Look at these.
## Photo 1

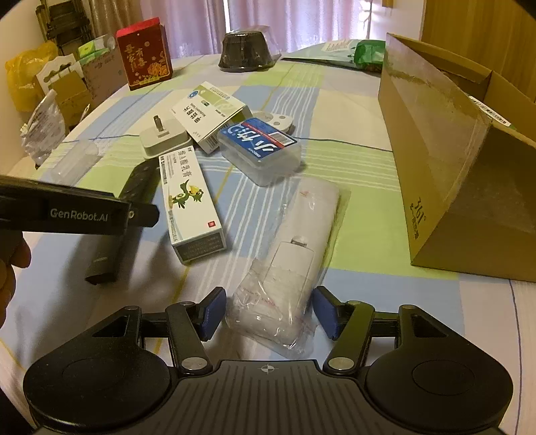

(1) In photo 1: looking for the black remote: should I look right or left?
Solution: Left
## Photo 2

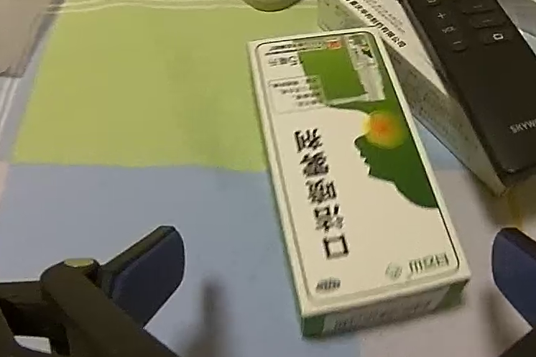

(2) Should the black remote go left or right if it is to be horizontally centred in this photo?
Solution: Left
